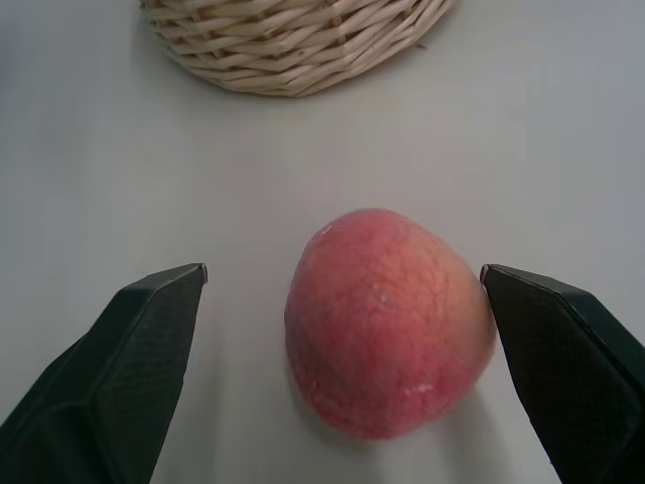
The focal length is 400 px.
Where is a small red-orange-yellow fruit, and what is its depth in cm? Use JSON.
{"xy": [390, 325], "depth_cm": 8.0}
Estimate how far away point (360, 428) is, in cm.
8.6
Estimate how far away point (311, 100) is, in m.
0.198
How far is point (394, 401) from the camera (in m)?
0.081
